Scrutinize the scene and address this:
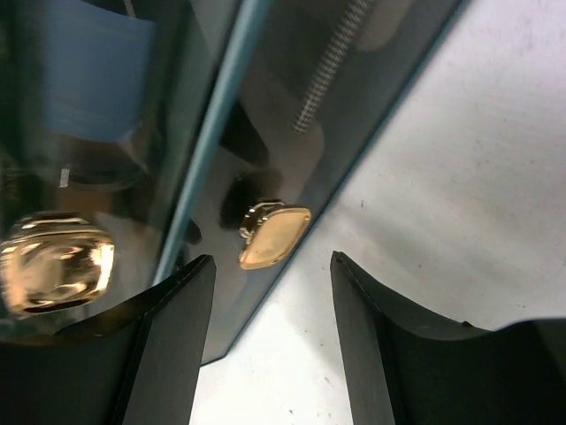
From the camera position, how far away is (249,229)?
147 mm

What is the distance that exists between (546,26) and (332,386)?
0.18 meters

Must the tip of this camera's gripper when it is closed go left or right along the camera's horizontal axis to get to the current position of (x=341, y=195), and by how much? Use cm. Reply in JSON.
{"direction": "right", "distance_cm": 3.4}

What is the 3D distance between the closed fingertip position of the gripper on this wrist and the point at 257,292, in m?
0.08

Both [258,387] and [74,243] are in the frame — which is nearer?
[74,243]

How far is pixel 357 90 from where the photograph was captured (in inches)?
5.06

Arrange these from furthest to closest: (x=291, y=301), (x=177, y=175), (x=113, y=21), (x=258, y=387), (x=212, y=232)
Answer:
1. (x=258, y=387)
2. (x=291, y=301)
3. (x=212, y=232)
4. (x=177, y=175)
5. (x=113, y=21)

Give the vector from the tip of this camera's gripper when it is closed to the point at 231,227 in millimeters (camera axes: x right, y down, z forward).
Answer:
(-18, -14, 2)

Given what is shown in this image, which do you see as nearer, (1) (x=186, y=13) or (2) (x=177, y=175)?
(1) (x=186, y=13)

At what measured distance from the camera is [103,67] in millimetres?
89

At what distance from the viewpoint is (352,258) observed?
17.3 cm

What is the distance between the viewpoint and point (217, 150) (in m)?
0.11

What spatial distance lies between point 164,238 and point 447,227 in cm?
10.8

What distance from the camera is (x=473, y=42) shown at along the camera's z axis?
121 millimetres

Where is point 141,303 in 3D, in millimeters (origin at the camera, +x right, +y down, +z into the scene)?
(-37, 23, 90)

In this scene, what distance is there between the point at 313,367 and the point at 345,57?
0.544ft

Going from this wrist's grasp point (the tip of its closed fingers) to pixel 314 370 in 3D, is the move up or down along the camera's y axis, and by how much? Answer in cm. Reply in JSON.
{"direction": "down", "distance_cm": 7.1}

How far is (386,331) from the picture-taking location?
70 millimetres

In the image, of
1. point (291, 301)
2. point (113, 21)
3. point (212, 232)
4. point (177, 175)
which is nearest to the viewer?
point (113, 21)

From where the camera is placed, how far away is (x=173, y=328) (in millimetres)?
93

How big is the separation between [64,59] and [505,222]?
14.0cm

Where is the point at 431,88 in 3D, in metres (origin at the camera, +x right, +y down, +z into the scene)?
(0.057, -0.049, 0.134)

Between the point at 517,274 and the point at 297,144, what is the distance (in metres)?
0.09

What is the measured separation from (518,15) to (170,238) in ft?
0.46

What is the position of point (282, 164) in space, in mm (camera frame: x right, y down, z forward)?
(-1, -19, 134)

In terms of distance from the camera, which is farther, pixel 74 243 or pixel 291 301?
pixel 291 301

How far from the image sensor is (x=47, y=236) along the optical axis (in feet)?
0.31
